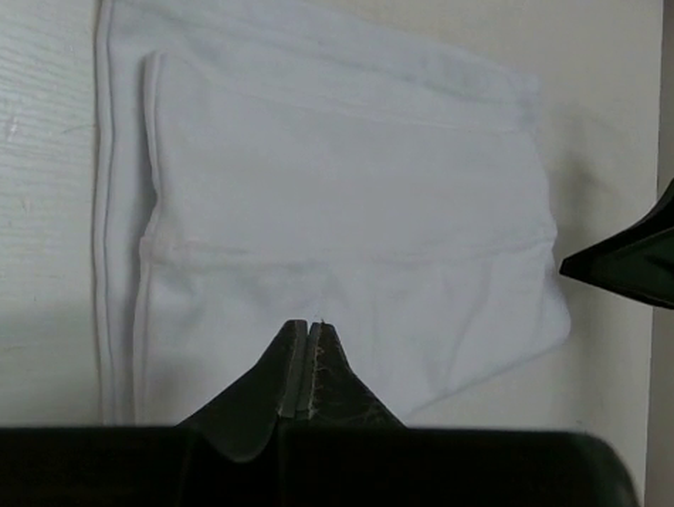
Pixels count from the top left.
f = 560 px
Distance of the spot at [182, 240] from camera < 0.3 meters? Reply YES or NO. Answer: YES
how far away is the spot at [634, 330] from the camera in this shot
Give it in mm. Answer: about 627 millimeters
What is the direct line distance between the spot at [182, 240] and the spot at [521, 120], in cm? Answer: about 29.2 centimeters
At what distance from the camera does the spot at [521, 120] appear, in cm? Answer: about 40.6 centimeters
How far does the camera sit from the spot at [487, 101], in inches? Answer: about 14.6 inches
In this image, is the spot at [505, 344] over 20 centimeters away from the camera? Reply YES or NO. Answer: YES
